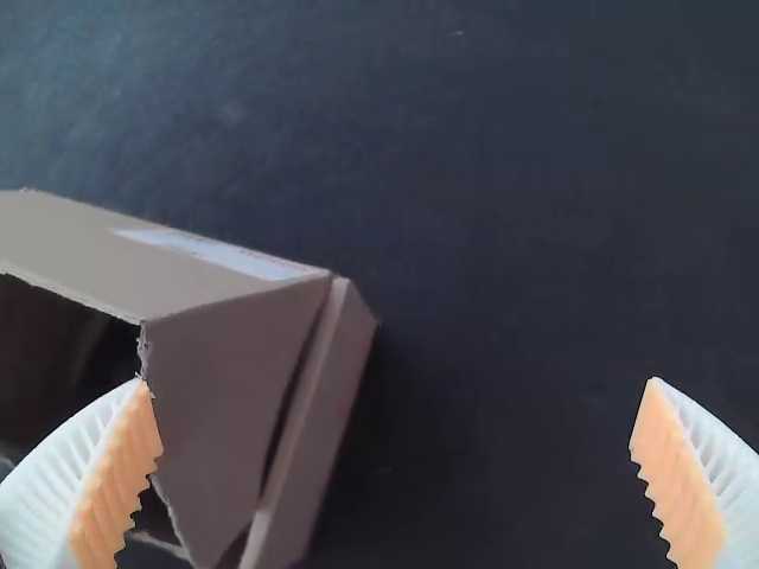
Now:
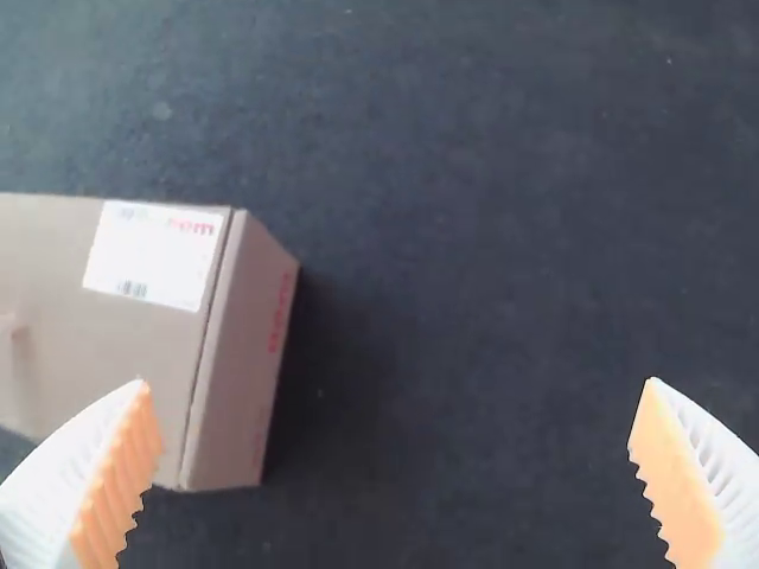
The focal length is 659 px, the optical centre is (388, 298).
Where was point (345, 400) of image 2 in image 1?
[411, 480]
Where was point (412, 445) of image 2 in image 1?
[474, 536]
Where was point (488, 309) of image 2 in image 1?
[576, 406]
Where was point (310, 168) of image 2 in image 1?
[403, 213]
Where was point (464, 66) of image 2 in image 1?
[584, 127]
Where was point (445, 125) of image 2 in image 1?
[558, 191]
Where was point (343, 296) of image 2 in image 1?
[424, 367]
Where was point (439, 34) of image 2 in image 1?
[560, 84]
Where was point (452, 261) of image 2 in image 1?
[547, 347]
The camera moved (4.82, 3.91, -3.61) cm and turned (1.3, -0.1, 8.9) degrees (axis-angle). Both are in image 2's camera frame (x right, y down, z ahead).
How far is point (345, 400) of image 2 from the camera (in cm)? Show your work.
In image 1: (411, 480)
Lens distortion: small
Without the rotation = (411, 480) rotated by (-1.3, 0.1, -8.9) degrees = (442, 490)
Parallax in x = 442 - 345 = 97 px
Pixels from centre = 442 - 388 = 54 px
Depth = (focal length × move right - pixels from centre × move ahead) / parallax = (659 × 4.82 - 54 × (-3.61)) / 97 = (3176.38 - (-194.94)) / 97 = 3371.32 / 97 = 34.8 cm
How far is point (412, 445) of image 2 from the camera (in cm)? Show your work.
In image 1: (474, 536)
Lens distortion: too large to triangulate
Depth by eye ≈ 33.0 cm
